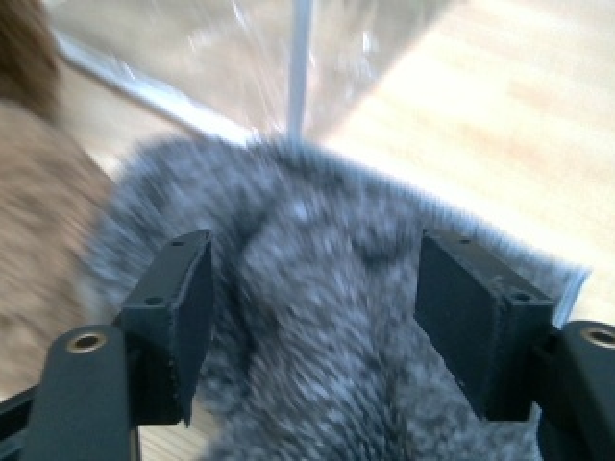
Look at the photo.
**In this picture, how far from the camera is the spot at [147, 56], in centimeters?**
Around 22.8 centimeters.

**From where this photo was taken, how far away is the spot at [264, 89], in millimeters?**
I'd say 228 millimeters.

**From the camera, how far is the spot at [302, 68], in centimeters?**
I'd say 16.0 centimeters.

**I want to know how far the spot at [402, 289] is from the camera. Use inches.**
It's 6.1 inches away.

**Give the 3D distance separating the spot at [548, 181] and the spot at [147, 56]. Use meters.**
I get 0.226 meters.

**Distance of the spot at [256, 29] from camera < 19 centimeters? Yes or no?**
No

